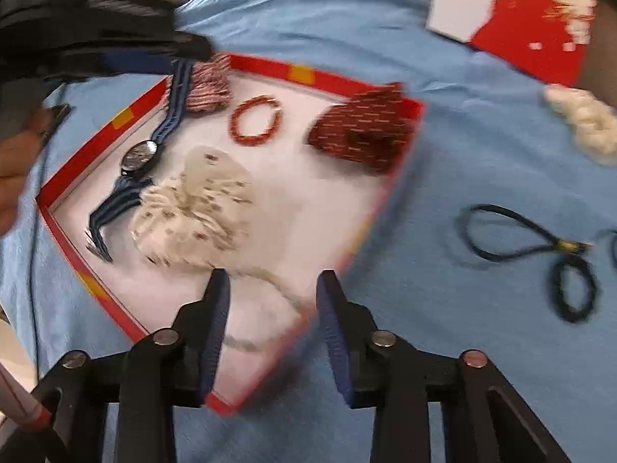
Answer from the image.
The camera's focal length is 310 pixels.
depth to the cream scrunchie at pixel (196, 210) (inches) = 7.2
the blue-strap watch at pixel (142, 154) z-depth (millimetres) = 258
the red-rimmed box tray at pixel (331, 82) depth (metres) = 0.275
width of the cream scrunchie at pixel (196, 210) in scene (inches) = 3.1
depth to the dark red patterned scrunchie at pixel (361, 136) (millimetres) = 191
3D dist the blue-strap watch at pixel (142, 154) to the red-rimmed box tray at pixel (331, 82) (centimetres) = 18.3
